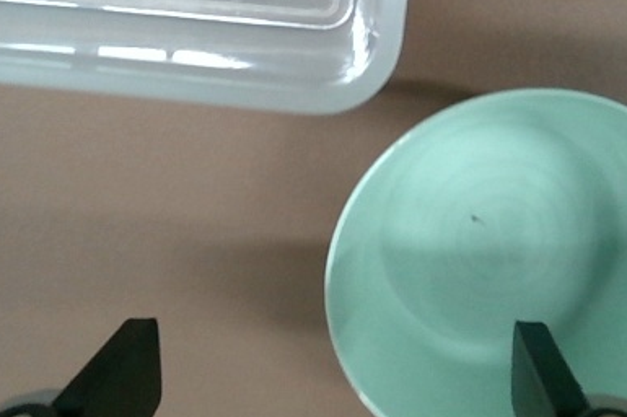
<question>Relative to the TCP, is the cup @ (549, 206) off to the right?
A. Yes B. No</question>
<answer>A</answer>
<question>In the end effector's frame, what's the up/down move from the current aim to the cup?
A. down 28 millimetres B. up 28 millimetres</question>
<answer>B</answer>
<question>How far from the camera would you say the cup is?
A. 222 millimetres B. 157 millimetres</question>
<answer>A</answer>
